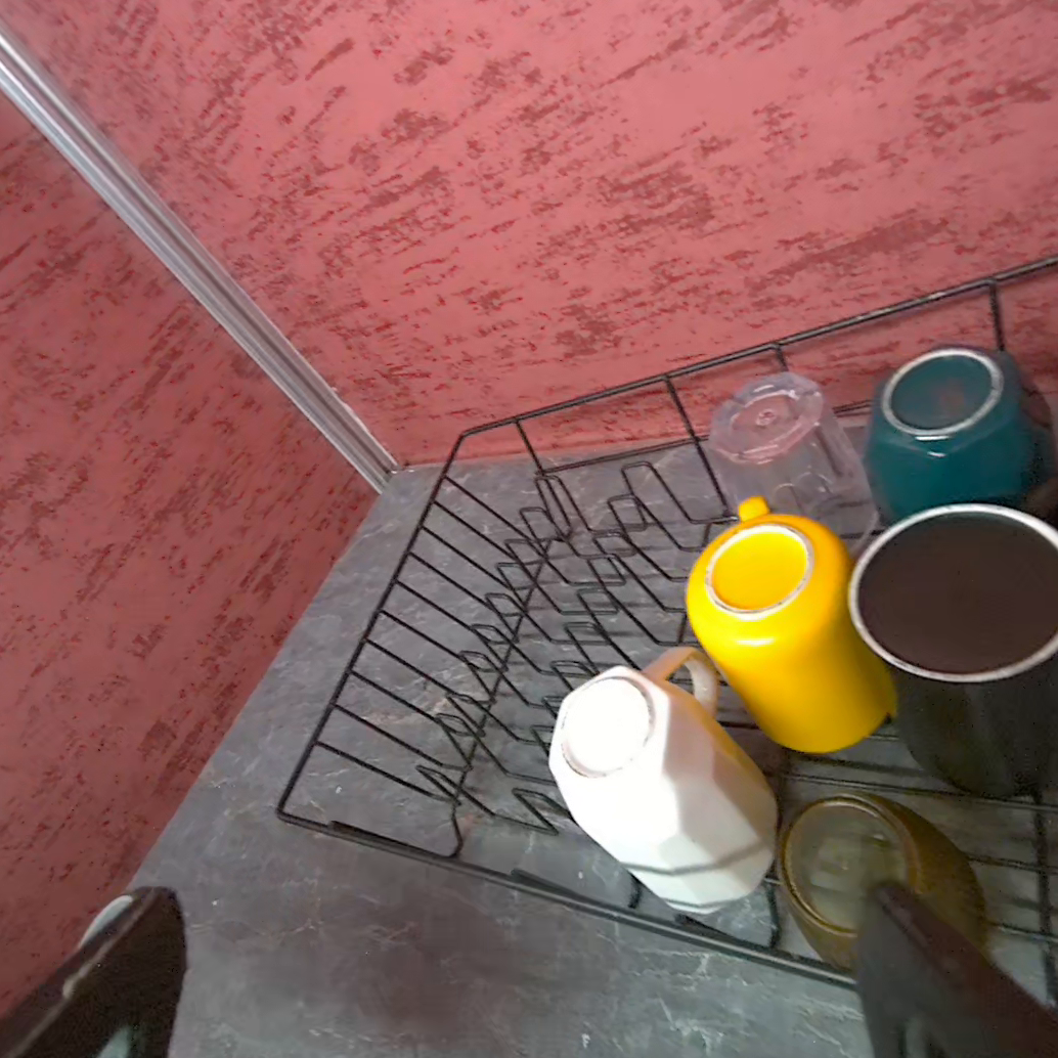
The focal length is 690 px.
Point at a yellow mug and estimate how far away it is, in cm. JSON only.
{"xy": [784, 646], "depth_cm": 31.0}
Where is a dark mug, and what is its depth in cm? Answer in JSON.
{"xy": [968, 586], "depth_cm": 27.1}
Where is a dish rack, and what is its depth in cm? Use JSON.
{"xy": [532, 565], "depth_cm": 64.0}
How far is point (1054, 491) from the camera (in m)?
0.295
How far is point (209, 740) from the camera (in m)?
0.827
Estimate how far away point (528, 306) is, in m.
0.619
